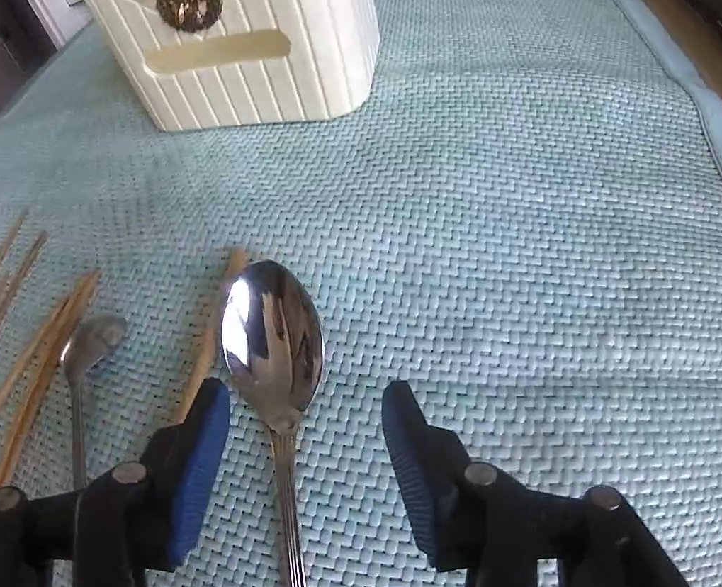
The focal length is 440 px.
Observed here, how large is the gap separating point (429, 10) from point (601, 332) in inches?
11.82

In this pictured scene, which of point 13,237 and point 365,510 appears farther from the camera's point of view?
point 13,237

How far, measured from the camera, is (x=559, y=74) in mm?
244

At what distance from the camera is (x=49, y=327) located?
198mm

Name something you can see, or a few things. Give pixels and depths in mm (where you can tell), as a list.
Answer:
- smaller spoon (95, 343): 185 mm
- holder (254, 18): 188 mm
- mat (557, 245): 188 mm
- shiny metal spoon (271, 337)

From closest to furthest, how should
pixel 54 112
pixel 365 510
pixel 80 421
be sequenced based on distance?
pixel 365 510 → pixel 80 421 → pixel 54 112

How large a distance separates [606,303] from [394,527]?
12.6 centimetres

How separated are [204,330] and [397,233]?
0.325ft

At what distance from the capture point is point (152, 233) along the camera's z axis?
0.219 meters

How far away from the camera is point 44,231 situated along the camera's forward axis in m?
0.241

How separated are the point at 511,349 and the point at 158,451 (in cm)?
13.4

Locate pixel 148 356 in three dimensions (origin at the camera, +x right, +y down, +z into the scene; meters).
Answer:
(-0.098, 0.031, 0.184)

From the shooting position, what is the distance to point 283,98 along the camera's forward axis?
9.28 inches

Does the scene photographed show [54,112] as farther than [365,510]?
Yes

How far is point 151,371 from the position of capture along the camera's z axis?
180 mm

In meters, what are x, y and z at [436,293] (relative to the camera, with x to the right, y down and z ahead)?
(0.032, 0.000, 0.184)

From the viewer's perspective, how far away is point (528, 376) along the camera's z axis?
6.30 inches

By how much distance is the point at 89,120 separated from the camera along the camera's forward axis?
0.309m
